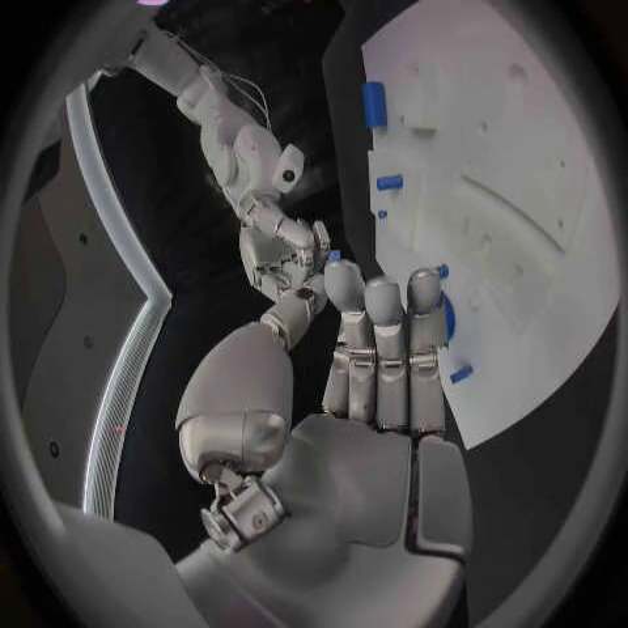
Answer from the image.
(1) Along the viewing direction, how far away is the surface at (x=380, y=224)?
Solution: 349 millimeters.
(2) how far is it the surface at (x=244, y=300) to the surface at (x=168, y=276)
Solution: 993 millimeters.
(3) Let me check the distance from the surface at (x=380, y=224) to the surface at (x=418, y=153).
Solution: 185 millimeters.
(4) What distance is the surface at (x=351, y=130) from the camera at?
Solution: 354 millimeters.
